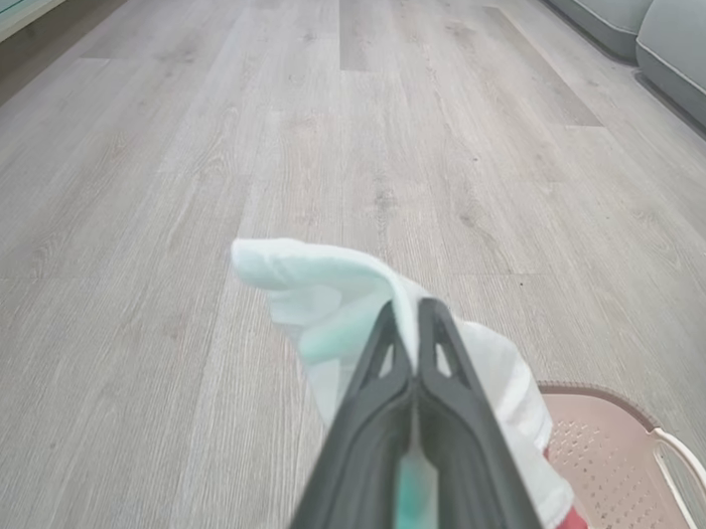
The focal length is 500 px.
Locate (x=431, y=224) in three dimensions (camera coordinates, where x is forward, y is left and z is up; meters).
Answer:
(0.959, -0.153, 0.079)

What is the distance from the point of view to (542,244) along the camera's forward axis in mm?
914

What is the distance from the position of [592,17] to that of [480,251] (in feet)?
5.191

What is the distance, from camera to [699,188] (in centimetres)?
107.7

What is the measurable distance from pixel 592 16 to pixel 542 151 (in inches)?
43.57

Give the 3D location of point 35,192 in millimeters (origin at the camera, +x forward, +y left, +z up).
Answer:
(1027, 606, 140)

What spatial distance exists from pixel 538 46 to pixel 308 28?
903 millimetres

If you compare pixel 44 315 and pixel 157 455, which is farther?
pixel 44 315

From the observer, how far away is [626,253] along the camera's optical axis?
89.5 centimetres

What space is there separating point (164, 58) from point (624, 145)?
137.6cm

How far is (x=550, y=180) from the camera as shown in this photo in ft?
3.599

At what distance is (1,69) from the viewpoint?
57.84 inches

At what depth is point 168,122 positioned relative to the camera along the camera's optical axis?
1.250 m

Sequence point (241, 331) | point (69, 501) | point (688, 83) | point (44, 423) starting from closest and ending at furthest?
point (69, 501)
point (44, 423)
point (241, 331)
point (688, 83)

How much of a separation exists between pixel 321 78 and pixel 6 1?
0.764 meters

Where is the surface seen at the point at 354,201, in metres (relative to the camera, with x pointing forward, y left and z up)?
(1.014, -0.002, 0.130)

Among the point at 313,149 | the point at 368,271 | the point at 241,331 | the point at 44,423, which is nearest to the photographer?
the point at 368,271

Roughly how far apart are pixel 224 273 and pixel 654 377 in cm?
69.9

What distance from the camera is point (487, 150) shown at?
119.6 cm

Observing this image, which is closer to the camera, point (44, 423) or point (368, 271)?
point (368, 271)

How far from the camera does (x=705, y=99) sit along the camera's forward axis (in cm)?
124.8

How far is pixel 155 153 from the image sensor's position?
3.737ft

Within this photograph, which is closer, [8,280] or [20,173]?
[8,280]
